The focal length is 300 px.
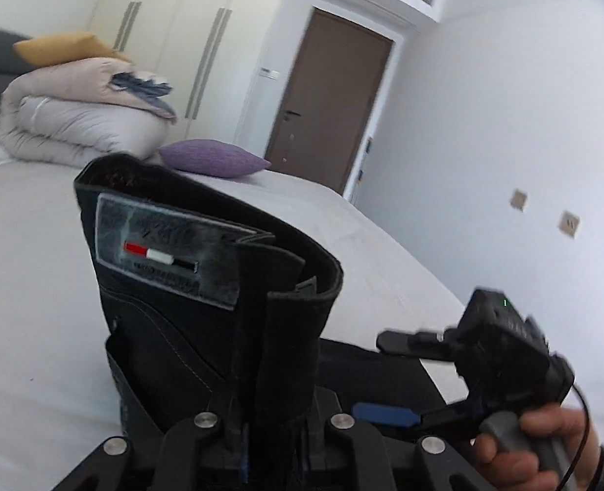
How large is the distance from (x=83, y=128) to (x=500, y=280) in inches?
82.37

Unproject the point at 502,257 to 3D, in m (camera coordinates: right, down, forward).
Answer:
(1.167, 0.034, 1.492)

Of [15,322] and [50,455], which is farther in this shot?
[15,322]

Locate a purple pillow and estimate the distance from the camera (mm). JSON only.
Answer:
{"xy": [213, 158], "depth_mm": 1136}

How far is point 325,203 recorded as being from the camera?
1.31 m

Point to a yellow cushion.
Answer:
[61, 47]

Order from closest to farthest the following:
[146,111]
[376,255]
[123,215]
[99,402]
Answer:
[123,215]
[99,402]
[376,255]
[146,111]

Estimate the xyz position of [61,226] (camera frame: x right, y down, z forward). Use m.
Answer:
(-0.427, -0.049, 0.424)

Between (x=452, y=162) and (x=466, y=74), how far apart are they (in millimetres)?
805

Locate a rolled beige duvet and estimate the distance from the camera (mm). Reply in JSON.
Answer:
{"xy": [76, 122], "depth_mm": 793}

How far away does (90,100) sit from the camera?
32.65 inches

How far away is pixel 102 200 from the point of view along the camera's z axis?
113 mm

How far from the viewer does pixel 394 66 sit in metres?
2.85

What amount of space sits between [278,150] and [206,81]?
1103 mm

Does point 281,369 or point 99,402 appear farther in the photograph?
point 99,402

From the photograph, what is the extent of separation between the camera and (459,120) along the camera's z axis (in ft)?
6.44

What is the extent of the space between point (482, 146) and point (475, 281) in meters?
0.91

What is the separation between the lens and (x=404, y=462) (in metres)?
0.07

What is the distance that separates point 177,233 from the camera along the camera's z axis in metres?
0.11

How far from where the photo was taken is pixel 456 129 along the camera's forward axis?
199.5cm
